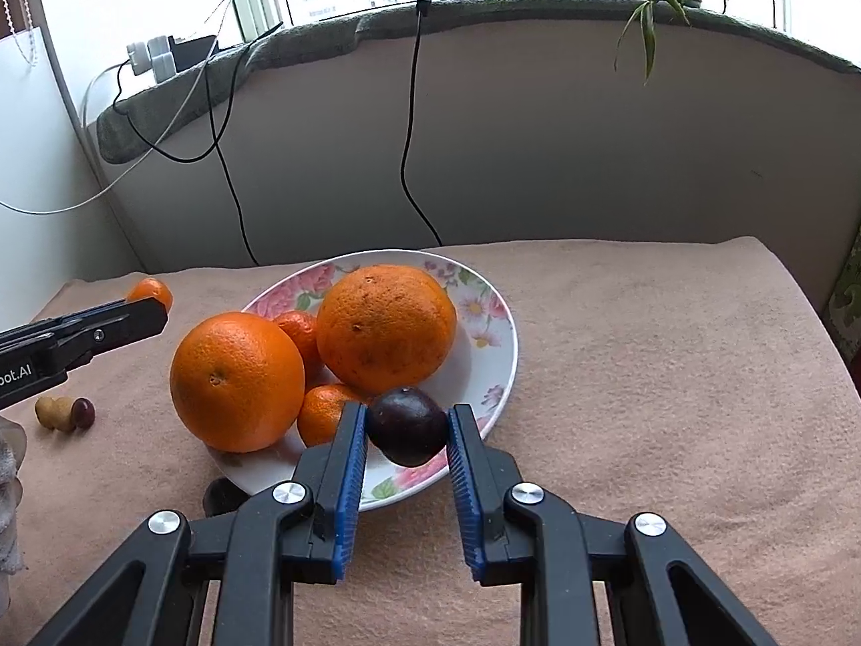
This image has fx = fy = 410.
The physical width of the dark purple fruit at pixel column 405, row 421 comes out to 2.4 centimeters.
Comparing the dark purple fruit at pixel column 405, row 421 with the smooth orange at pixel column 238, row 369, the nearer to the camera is the dark purple fruit.
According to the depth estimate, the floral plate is 20.1 centimeters from the camera.
